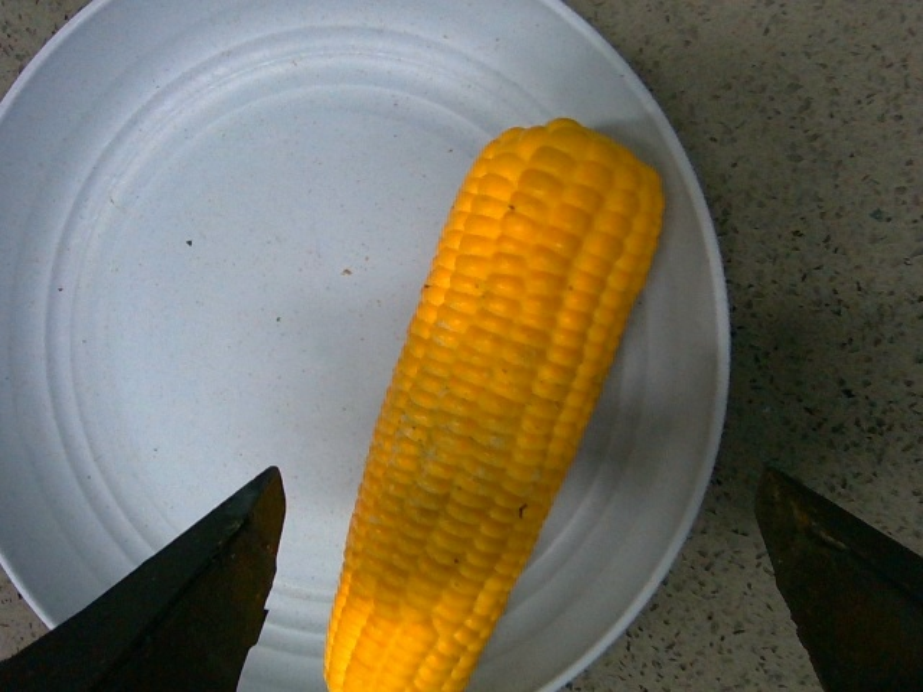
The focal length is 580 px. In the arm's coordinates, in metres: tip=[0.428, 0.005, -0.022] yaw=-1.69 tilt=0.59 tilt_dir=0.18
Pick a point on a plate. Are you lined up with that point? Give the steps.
Plate: pixel (232, 173)
Going straight down, the gripper lands at: (517, 464)
Error right in the picture ≈ -0.093 m
Error up in the picture ≈ 0.078 m
Picture right, in the arm's axes = (cos(yaw), sin(yaw)) = (cos(-1.69), sin(-1.69)) = (-0.119, -0.993)
Picture up, in the arm's axes = (-sin(yaw), cos(yaw)) = (0.993, -0.119)
Move = error right × picture right + error up × picture up = -0.093 × (-0.119, -0.993) + 0.078 × (0.993, -0.119) = (0.089, 0.083) m
Goal = tip + move = (0.428, 0.005) + (0.089, 0.083) = (0.517, 0.088) m
Length of the move = √(0.089² + 0.083²) = 0.122 m
Lined up (within 0.02 m)? 0.122 ≥ 0.02, so no
